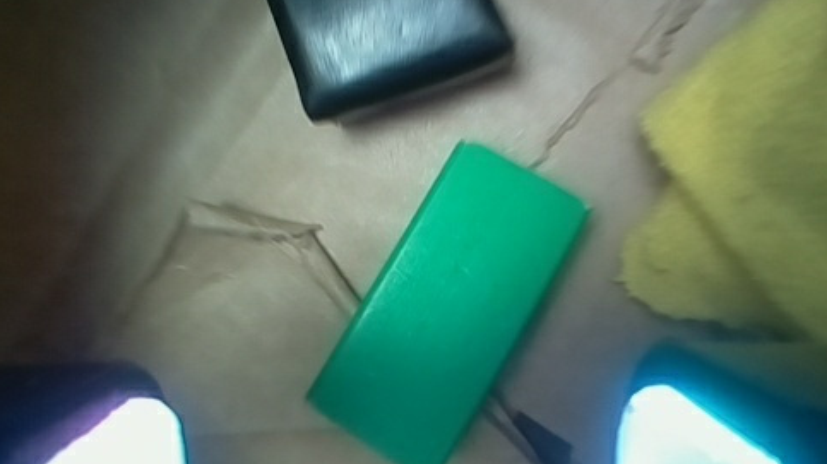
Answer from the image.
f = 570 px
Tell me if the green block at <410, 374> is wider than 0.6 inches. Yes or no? Yes.
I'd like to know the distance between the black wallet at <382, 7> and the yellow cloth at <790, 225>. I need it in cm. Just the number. 7.8
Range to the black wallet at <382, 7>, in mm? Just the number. 110
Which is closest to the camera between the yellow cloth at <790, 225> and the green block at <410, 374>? yellow cloth
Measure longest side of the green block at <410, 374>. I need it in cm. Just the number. 6.1
